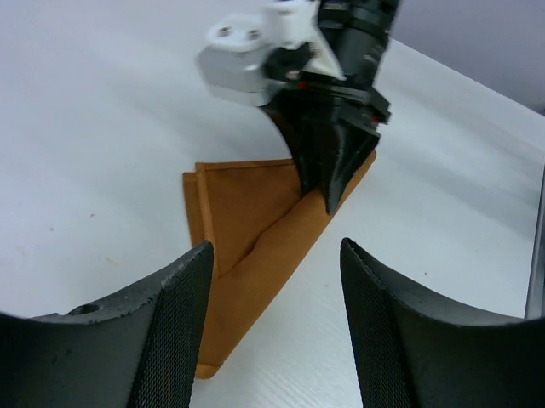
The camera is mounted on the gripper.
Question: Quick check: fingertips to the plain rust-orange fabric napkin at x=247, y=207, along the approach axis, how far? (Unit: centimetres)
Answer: Close to 11.0 cm.

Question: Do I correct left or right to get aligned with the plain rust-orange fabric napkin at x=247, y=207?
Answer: For the plain rust-orange fabric napkin at x=247, y=207, it's left.

